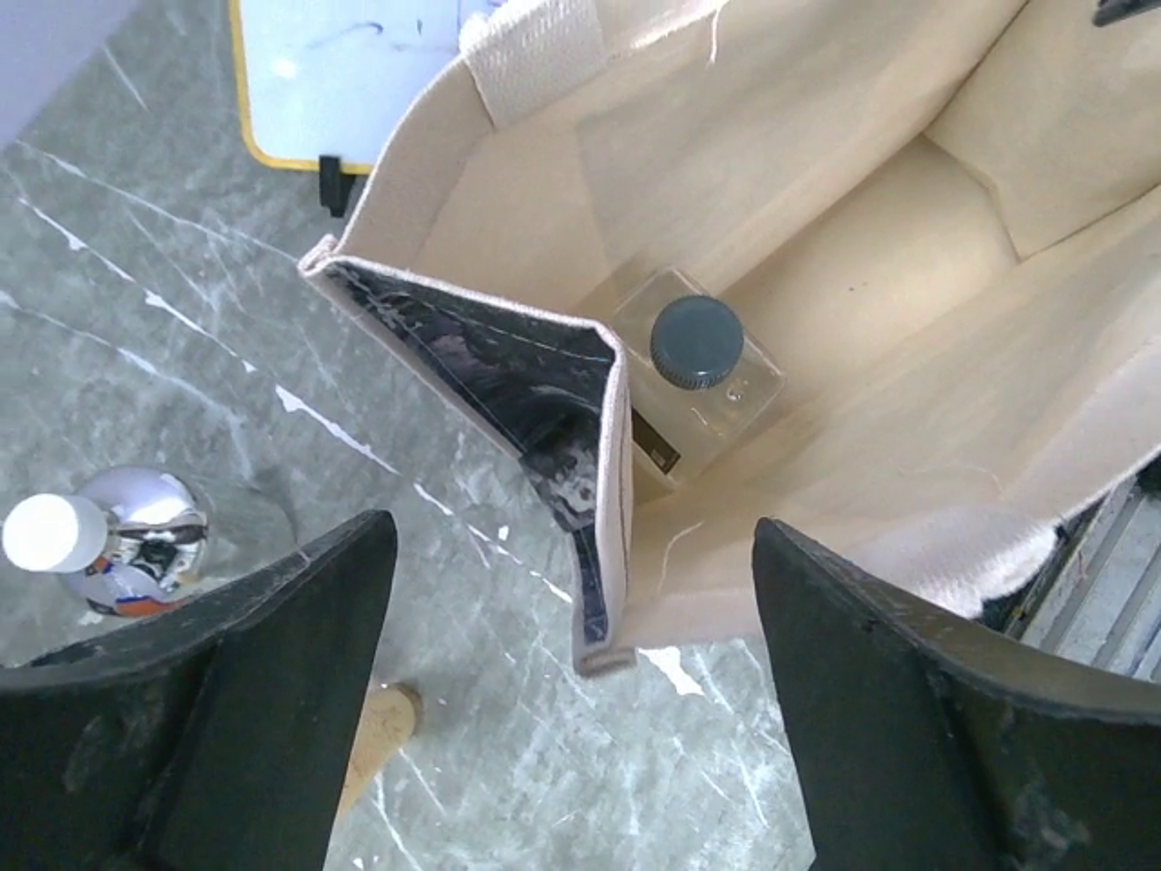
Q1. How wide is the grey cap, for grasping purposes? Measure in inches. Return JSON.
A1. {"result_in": 1.4}

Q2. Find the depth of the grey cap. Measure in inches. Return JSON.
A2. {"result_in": 10.7}

